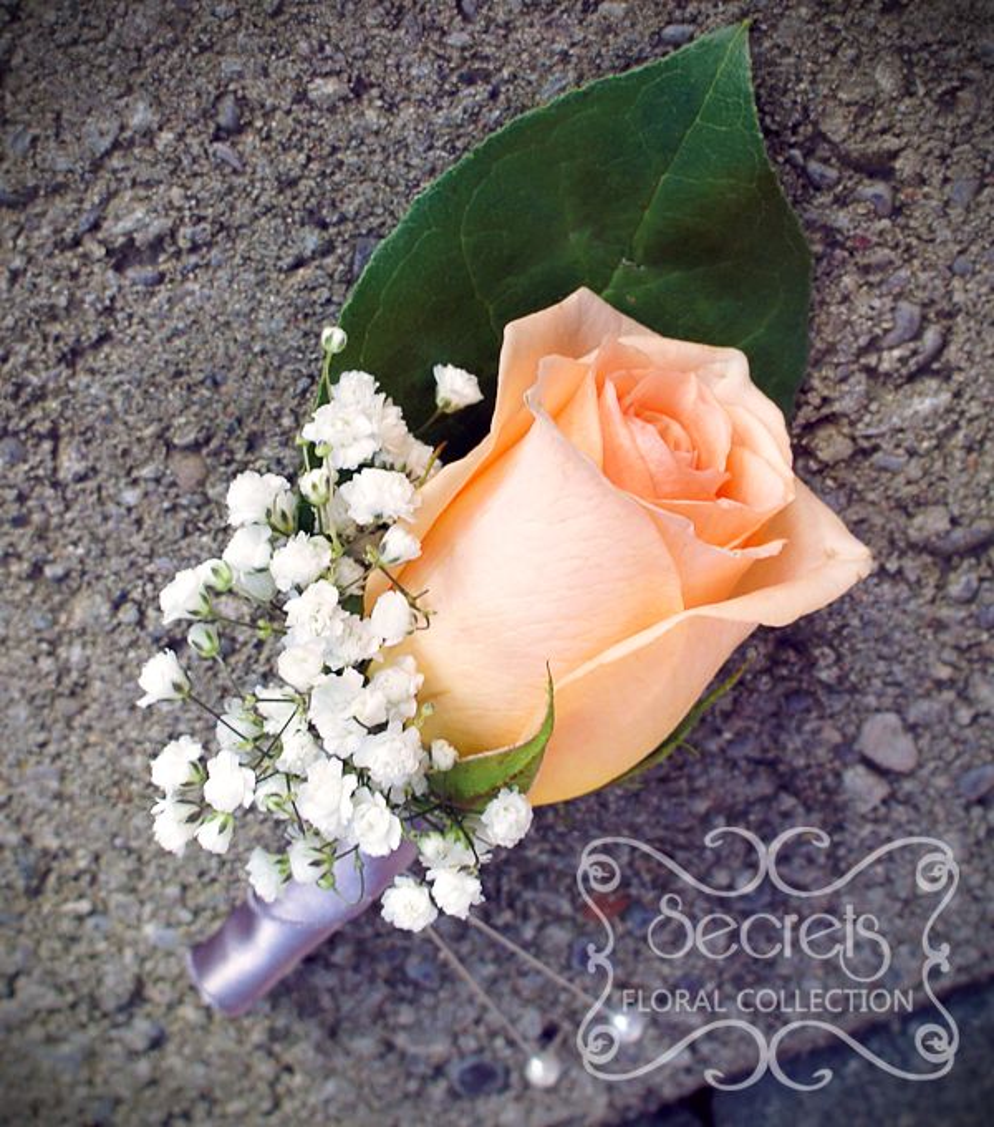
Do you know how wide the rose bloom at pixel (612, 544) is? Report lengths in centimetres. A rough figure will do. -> Somewhere near 4 centimetres.
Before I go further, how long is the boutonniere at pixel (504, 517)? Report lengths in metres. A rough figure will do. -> 0.11 metres.
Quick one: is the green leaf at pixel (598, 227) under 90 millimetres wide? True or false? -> true
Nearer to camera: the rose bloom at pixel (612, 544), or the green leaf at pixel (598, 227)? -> I'd say the rose bloom.
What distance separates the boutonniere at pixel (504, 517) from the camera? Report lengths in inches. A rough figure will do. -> Approximately 7 inches.
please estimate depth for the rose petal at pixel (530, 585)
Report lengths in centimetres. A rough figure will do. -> 16 centimetres from the camera.
